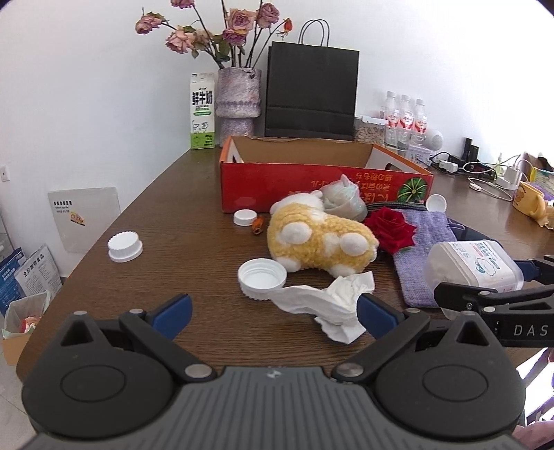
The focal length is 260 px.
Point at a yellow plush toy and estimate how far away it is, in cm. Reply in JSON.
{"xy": [304, 238], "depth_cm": 21.8}
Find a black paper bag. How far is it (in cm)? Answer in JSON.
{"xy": [312, 83], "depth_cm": 62.8}
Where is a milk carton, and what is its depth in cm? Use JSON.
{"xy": [203, 83], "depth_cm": 62.4}
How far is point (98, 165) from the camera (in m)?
0.802
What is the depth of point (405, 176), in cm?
34.0
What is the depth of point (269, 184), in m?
0.327
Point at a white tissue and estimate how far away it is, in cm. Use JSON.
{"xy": [333, 305], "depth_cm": 17.5}
